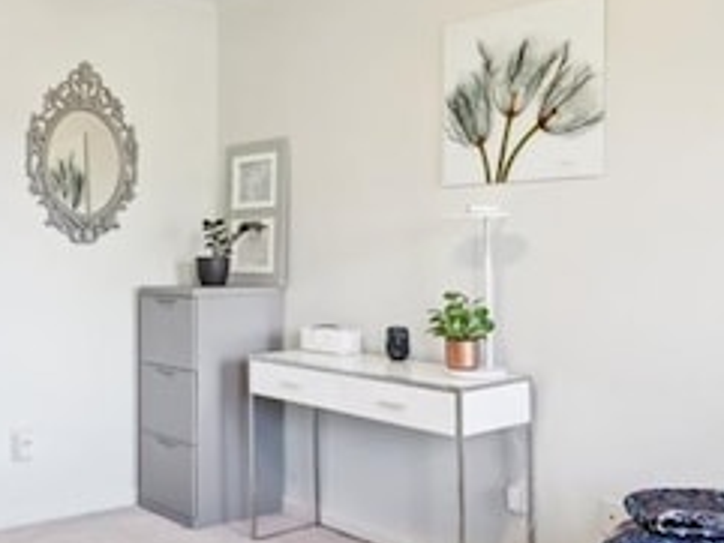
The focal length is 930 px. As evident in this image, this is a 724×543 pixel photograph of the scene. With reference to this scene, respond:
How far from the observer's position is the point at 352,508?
383 centimetres

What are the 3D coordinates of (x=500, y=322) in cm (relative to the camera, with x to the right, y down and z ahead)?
(43, 17, 334)

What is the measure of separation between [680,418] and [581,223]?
0.63m

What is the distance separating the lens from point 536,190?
3236mm

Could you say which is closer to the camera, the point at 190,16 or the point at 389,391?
the point at 389,391

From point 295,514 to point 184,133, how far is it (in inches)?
69.1

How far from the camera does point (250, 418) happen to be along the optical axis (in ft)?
12.3

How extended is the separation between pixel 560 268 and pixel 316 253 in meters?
1.07

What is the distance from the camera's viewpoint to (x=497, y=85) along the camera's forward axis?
3315 mm

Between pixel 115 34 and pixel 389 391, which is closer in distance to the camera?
pixel 389 391

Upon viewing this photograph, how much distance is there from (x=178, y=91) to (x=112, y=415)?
1.50 metres

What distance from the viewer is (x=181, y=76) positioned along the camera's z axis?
420 cm

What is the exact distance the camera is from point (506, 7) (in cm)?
330

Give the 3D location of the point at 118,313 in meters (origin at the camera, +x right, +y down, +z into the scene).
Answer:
(-1.07, 0.19, 3.96)

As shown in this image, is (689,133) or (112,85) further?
(112,85)

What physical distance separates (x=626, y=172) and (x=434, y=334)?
31.6 inches

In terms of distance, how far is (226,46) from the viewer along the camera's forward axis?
4.31 meters

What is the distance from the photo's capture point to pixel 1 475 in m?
3.58

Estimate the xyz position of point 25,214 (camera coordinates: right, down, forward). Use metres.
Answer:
(-1.38, -0.23, 3.63)

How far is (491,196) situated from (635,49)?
638 mm

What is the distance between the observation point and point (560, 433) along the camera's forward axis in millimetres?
3216
